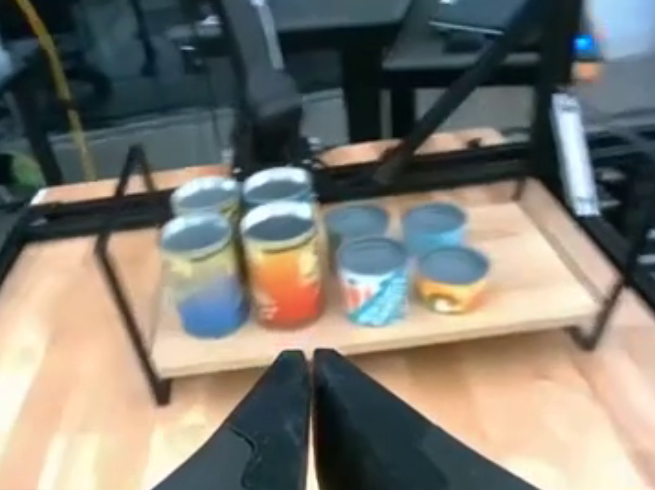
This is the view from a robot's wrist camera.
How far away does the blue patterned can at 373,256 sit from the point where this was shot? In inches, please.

21.2

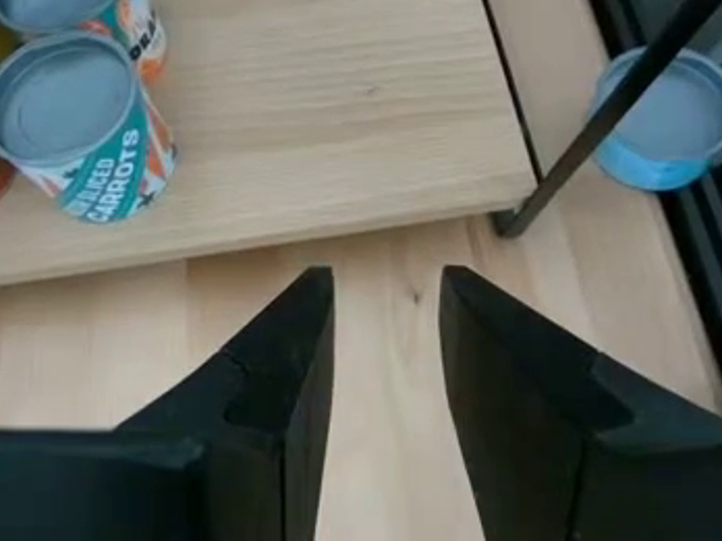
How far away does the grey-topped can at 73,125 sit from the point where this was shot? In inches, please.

10.5

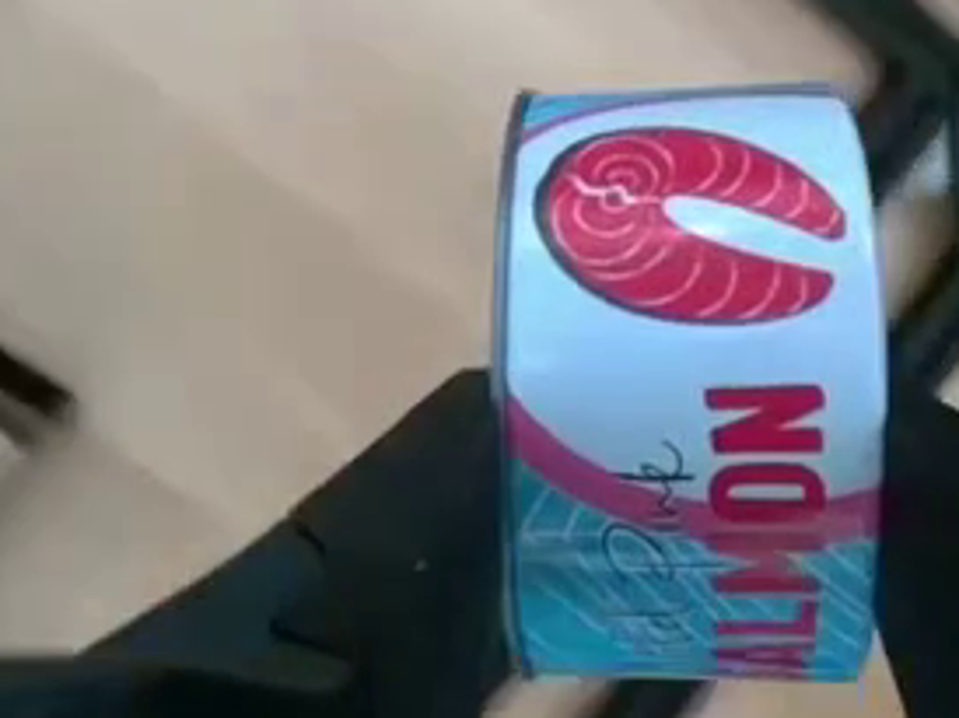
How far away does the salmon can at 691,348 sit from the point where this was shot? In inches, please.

3.7

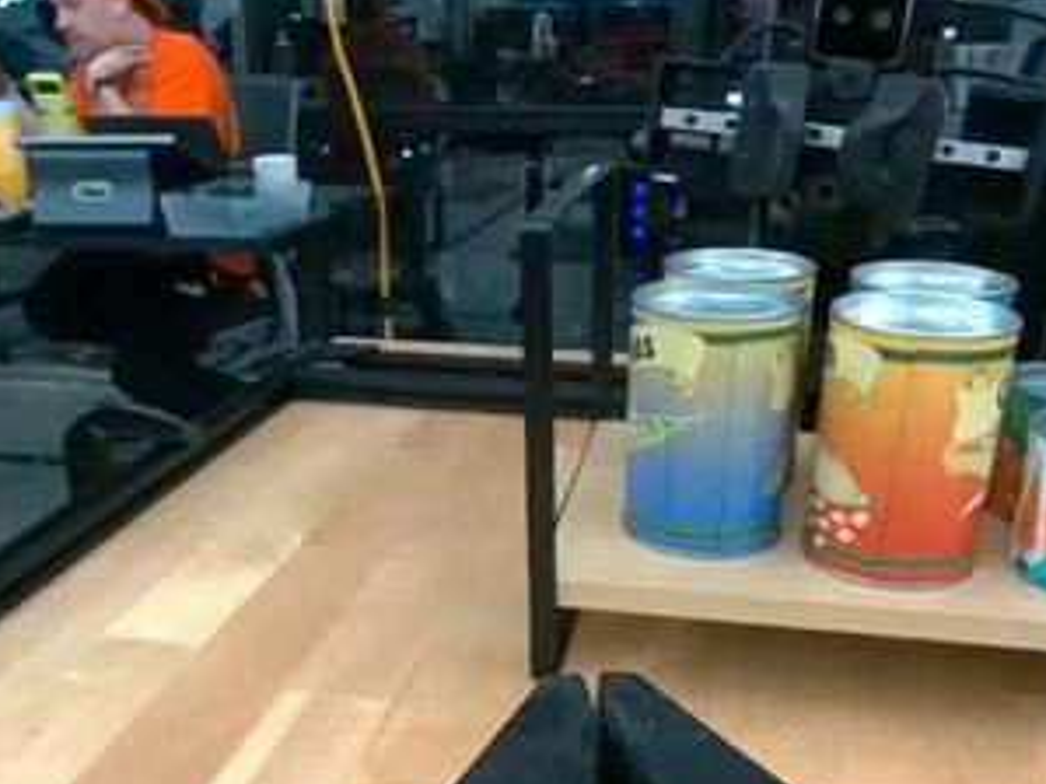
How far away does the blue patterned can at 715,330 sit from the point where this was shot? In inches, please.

16.6

